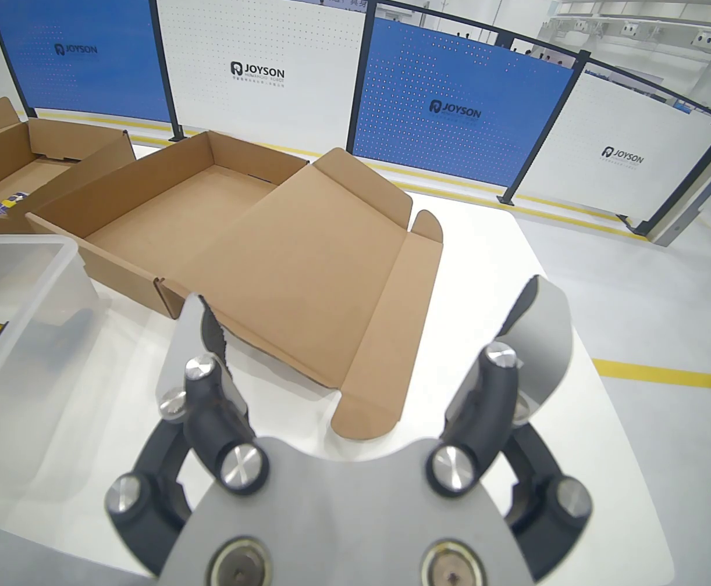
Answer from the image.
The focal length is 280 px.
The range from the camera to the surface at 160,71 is 1940 millimetres.
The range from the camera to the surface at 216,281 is 280 millimetres.
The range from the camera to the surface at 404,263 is 426 millimetres.
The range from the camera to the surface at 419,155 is 2314 millimetres.
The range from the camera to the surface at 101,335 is 279 millimetres.
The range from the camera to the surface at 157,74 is 1958 millimetres.
